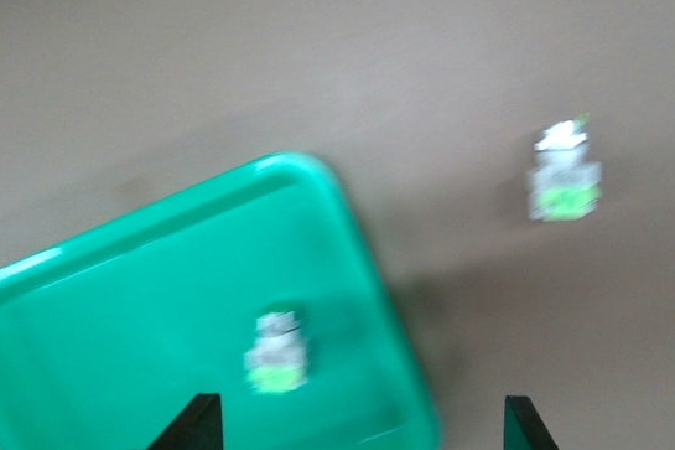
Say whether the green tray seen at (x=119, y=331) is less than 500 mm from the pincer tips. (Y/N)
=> Y
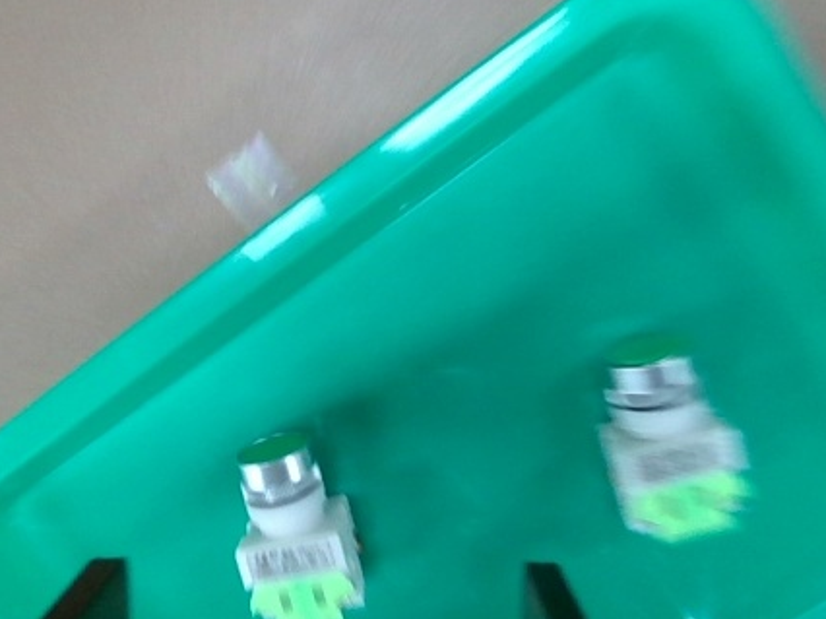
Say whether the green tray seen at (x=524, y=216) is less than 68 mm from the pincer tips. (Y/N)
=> N
